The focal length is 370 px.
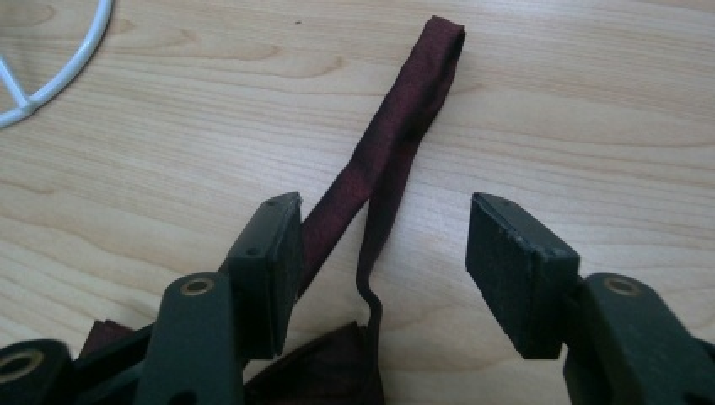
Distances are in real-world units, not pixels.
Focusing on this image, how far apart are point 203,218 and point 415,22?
5.28 inches

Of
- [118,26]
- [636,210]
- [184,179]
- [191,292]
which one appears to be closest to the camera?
[191,292]

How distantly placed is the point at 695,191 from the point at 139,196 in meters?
0.235

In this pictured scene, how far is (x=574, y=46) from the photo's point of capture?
16.2 centimetres

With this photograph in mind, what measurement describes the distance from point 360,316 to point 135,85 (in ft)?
0.521

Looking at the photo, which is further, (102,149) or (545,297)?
(102,149)

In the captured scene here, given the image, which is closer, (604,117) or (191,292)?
(191,292)

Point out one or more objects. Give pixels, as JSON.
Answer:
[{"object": "bow tie", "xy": [383, 159]}]

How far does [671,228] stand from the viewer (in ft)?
0.459

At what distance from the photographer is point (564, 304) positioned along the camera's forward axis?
71 mm

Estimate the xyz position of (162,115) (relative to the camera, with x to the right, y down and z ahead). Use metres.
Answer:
(-0.095, -0.042, 0.178)

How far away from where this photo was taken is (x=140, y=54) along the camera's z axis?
0.619ft

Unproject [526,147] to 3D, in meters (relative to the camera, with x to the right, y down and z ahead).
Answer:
(0.072, -0.023, 0.154)

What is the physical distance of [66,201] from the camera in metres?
0.173

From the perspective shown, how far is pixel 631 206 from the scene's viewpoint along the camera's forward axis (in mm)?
144

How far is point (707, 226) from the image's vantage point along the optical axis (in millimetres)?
138

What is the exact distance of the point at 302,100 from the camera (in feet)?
0.563

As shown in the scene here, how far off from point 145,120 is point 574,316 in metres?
0.191
